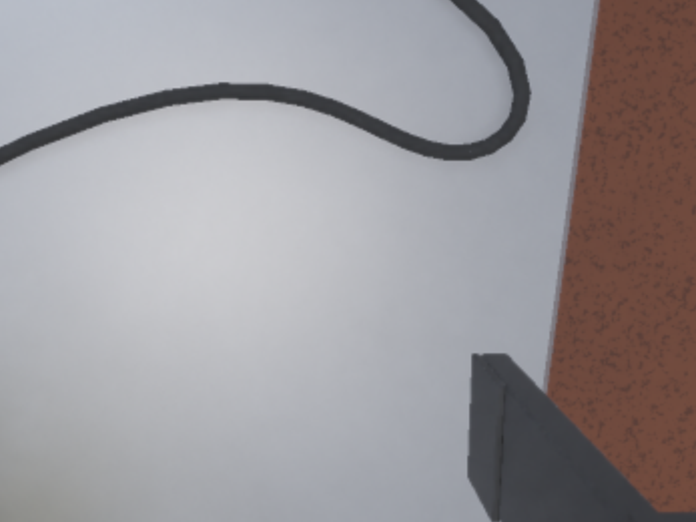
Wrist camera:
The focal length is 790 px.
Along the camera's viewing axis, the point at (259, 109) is 7.9 inches out.
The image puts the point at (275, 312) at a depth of 8.3 inches.
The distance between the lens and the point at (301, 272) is 8.2 inches.
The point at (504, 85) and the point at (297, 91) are 2.0 inches apart.
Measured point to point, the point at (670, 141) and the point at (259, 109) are 38.8 inches apart.
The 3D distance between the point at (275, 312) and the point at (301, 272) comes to 0.5 inches.
